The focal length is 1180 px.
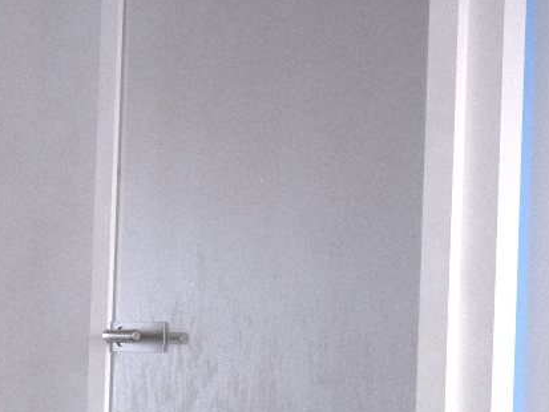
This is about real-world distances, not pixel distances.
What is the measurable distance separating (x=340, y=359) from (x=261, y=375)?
0.19m

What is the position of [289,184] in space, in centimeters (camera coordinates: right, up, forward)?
(3, 4, 214)

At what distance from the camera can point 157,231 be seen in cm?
238

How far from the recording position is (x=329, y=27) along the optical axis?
2.12 metres

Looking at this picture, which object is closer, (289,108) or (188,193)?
(289,108)

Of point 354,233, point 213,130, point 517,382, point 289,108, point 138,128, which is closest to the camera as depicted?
point 517,382

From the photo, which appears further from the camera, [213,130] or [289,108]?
[213,130]

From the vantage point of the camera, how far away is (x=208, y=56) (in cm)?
233

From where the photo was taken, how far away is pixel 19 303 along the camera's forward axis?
3077mm

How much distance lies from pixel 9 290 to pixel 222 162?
1.08 m

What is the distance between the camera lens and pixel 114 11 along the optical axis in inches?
100.0

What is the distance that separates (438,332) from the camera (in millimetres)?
1851

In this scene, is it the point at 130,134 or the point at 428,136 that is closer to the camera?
the point at 428,136

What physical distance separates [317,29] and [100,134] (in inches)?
24.2

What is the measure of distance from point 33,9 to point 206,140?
1.05 meters

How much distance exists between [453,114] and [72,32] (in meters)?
1.40

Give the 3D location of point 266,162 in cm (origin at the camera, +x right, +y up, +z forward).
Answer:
(-1, 8, 219)

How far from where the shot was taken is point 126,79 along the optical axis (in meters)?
2.51

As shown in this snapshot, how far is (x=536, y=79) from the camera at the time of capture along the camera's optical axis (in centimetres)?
192

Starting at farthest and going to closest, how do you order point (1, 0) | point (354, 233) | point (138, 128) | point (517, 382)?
point (1, 0)
point (138, 128)
point (354, 233)
point (517, 382)

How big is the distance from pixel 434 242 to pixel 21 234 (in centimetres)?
152

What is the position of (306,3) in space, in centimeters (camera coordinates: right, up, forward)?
(6, 36, 216)

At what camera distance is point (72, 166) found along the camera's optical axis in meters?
2.95
